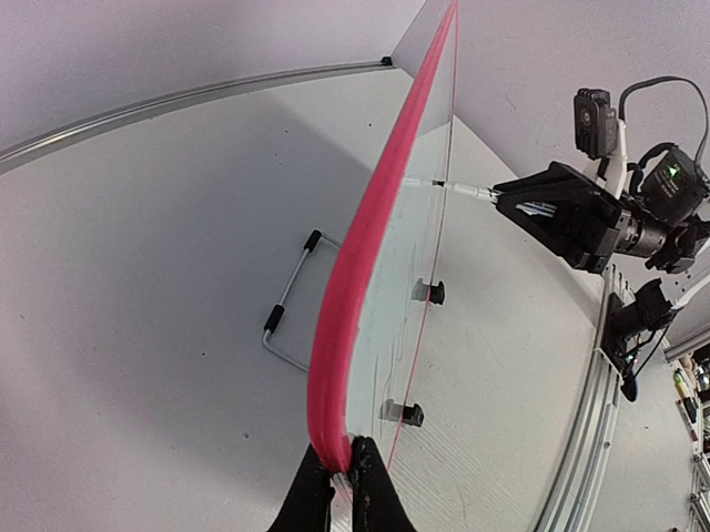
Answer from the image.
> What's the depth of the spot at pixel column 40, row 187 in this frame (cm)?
It's about 30.8 centimeters away.
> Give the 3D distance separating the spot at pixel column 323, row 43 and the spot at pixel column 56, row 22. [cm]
About 50.4 centimeters, straight-line.
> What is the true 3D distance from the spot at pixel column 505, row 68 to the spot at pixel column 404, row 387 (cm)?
Straight line: 72.8 centimeters.
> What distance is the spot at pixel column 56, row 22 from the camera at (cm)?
It's 26.0 centimeters away.
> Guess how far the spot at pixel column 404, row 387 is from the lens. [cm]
Maybe 36.9 centimeters.
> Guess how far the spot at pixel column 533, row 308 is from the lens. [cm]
The depth is 54.6 centimeters.
